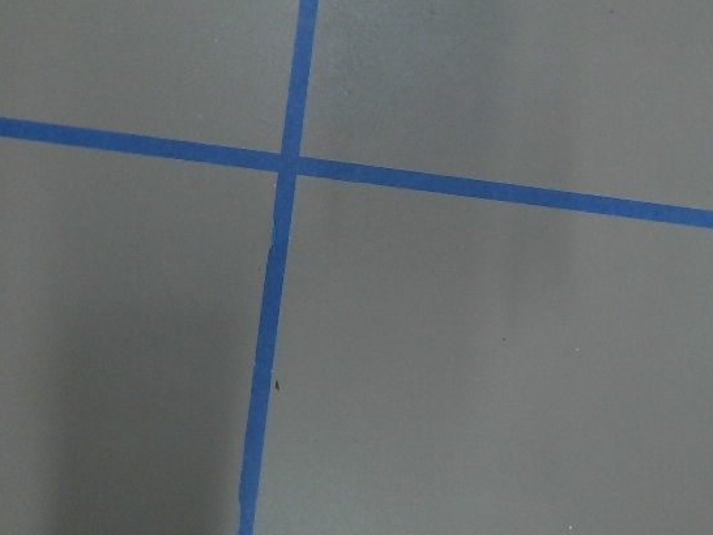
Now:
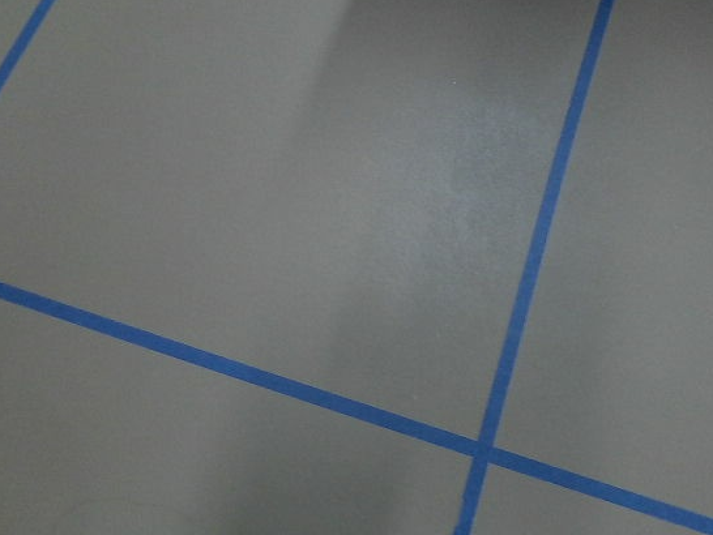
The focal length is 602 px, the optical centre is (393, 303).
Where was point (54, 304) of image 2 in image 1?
out of view
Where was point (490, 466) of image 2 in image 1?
[299, 178]
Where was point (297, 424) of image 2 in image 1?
[69, 172]
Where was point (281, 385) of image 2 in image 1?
[40, 131]
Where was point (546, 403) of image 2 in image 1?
[352, 99]
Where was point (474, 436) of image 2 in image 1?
[277, 149]
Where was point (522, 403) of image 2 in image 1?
[325, 104]
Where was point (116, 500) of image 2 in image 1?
out of view
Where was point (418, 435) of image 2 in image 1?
[212, 159]
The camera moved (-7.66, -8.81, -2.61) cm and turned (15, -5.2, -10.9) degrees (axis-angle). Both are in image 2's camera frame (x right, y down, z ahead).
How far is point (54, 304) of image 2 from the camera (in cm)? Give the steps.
In image 1: out of view, so can't triangulate
Depth by eye ≈ 39.3 cm
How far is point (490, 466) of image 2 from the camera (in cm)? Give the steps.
In image 1: (299, 178)
Lens distortion: small
With the camera's turn undone = (299, 178) rotated by (-15, 5.2, 10.9) degrees = (365, 327)
Parallax in y = 327 - 466 = -139 px
Pixels from centre = 327 - 303 = 24 px
Depth = (focal length × move down - pixels from centre × move ahead) / parallax = (602 × (-8.81) - 24 × (-2.61)) / (-139) = (-5303.62 - (-62.64)) / (-139) = -5240.98 / (-139) = 37.7 cm
